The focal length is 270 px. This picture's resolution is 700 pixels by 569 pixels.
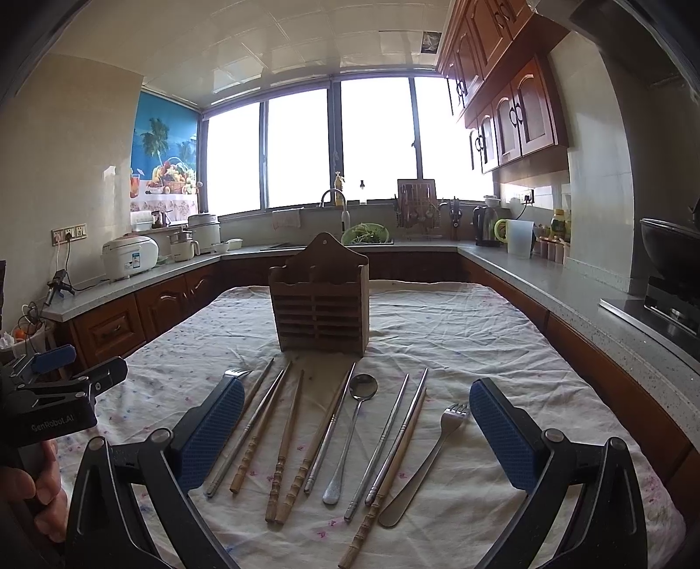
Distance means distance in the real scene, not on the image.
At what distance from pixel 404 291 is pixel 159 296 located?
113.5 cm

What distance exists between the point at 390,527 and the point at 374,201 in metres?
2.077

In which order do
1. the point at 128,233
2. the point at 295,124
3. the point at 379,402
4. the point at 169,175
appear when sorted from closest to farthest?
the point at 379,402, the point at 128,233, the point at 169,175, the point at 295,124

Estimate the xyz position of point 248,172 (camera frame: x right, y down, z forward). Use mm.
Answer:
(-973, -1160, 2116)

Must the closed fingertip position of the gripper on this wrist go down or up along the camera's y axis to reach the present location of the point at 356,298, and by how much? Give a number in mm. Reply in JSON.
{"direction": "up", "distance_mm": 39}

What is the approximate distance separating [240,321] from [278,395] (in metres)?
0.311

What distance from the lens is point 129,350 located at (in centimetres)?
84.8

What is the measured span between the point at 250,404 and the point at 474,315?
18.03 inches

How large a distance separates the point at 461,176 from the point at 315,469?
2.224 m

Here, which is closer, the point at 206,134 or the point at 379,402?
the point at 379,402

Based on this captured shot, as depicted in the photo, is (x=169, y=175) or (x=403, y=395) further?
(x=169, y=175)

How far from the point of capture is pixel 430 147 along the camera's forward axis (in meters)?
1.870

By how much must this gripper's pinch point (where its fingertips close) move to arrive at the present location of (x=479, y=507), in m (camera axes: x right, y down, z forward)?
(0.095, 0.124, 0.017)

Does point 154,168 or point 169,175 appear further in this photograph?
point 169,175

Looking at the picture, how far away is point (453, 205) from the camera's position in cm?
163.7

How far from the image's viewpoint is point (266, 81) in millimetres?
1729

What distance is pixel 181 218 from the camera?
1.944 meters

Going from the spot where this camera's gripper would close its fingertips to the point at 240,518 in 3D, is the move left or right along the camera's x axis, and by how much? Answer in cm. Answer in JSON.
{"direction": "left", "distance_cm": 9.2}

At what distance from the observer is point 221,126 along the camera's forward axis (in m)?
1.997

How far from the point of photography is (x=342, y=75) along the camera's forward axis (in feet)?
5.643

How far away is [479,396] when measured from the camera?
9.7 centimetres

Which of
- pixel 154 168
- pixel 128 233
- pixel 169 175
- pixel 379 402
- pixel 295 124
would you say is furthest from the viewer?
pixel 295 124

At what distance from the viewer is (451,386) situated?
1.036ft

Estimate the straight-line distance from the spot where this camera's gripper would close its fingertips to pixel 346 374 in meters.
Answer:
0.242

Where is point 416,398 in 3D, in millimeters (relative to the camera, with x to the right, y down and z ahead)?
(72, 116, 299)

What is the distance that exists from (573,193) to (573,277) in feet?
1.103

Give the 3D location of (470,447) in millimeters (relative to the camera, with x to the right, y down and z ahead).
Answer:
(110, 140, 213)
